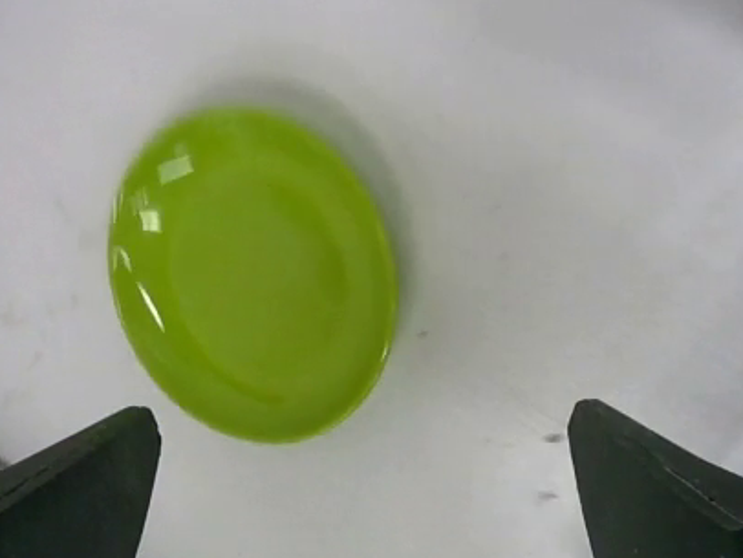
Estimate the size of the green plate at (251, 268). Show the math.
Physical size ≈ 14.9 cm
Edge pixels: (176, 122), (328, 426)
Size in pixels = √((328 - 176)² + (426 - 122)²) = 340 px
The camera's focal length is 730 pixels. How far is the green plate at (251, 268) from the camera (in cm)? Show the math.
Depth = focal length × physical size / size in pixels = 730 × 14.9 / 340 = 32.0 cm
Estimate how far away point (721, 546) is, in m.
0.081
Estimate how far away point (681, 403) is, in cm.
27.1
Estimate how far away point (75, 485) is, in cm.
11.0
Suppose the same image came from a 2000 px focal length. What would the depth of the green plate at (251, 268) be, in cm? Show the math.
Depth = focal length × physical size / size in pixels = 2000 × 14.9 / 340 = 87.6 cm
